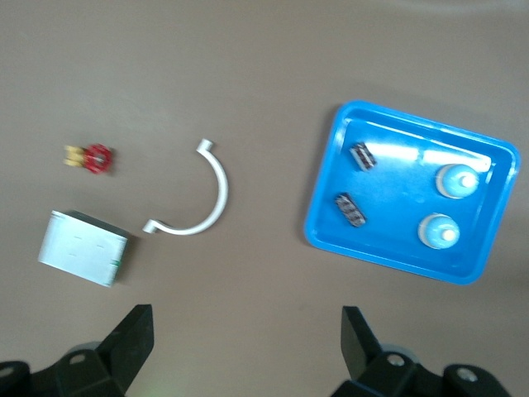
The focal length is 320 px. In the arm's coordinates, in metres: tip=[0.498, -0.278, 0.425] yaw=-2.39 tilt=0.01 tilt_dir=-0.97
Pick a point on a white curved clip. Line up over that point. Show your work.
White curved clip: at (153, 225)
Going straight down, the gripper lands at: (261, 218)
Gap right in the picture ≈ -0.192 m
Gap up in the picture ≈ -0.005 m
Picture right, in the arm's axes = (cos(yaw), sin(yaw)) = (cos(-2.39), sin(-2.39)) = (-0.731, -0.683)
Picture up, in the arm's axes = (-sin(yaw), cos(yaw)) = (0.683, -0.731)
Move = gap right × picture right + gap up × picture up = -0.192 × (-0.731, -0.683) + (-0.005) × (0.683, -0.731) = (0.137, 0.135) m
New position = tip + move = (0.498, -0.278) + (0.137, 0.135) = (0.635, -0.143) m
Length of the move = √(0.137² + 0.135²) = 0.192 m
Lined up before moving (within 0.02 m)? 0.192 ≥ 0.02, so no
